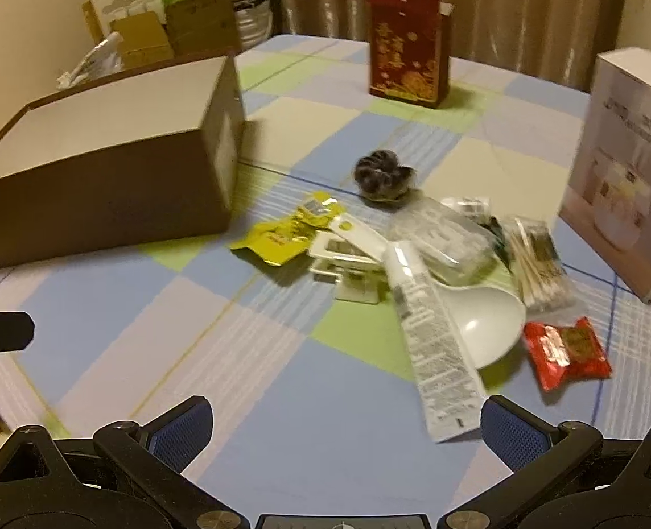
The camera sees the spot at column 143, row 41 at a depth of one hundred eighteen centimetres.
The camera sees the spot at column 248, row 145 at a depth of fifty-four centimetres.
The camera sees the spot at column 145, row 91 at a depth of fifty-three centimetres.
The camera sees the spot at column 168, row 443 at a depth of ten centimetres.
The camera sees the spot at column 128, row 347 at a depth of thirty-three centimetres.
The camera sees the spot at column 243, row 148 at a depth of fifty-four centimetres.
The distance from the camera to the spot at column 94, row 249 is forty-two centimetres.
